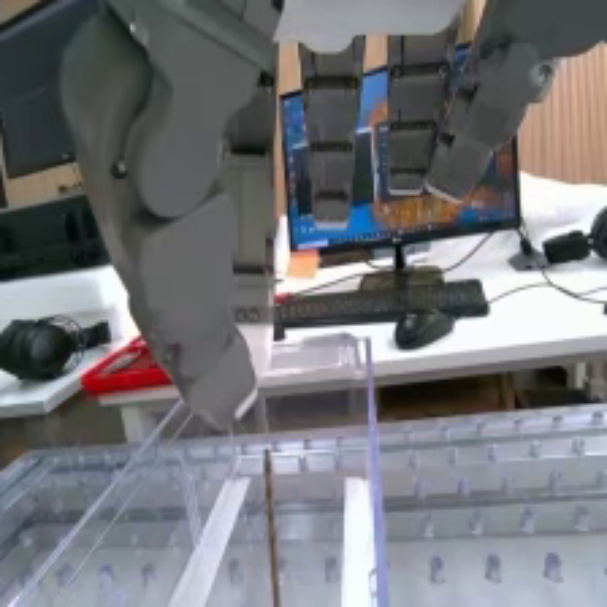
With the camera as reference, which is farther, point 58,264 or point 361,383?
point 58,264

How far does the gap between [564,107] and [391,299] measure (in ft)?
6.70

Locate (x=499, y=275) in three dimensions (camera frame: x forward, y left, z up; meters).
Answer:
(0.856, -0.446, 0.047)

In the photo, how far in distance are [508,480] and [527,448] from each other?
1.31 inches

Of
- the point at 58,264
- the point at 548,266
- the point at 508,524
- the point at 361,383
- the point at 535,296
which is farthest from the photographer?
the point at 58,264

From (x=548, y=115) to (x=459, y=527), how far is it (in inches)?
98.44

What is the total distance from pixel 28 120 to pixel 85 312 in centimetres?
52.2

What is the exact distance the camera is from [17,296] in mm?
903

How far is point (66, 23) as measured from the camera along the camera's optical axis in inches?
38.01

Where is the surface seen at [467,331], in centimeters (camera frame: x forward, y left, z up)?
(60.3, -26.1, -3.7)

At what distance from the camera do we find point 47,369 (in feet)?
2.27

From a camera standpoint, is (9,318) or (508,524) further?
(9,318)

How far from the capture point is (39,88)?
1.03 metres

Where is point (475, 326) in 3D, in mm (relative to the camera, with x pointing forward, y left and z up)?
(619, -281, -31)

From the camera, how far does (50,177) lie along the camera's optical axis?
215.4 centimetres

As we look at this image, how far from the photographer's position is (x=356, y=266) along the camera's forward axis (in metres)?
1.15

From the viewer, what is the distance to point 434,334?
58.4 centimetres

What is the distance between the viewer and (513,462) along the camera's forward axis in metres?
0.23

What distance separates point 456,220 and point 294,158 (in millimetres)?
414

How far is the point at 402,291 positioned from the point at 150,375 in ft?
1.70

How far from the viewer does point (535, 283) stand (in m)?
0.76

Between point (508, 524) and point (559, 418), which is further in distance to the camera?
point (559, 418)

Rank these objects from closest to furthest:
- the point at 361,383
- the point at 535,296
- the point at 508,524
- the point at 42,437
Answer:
the point at 508,524
the point at 361,383
the point at 42,437
the point at 535,296
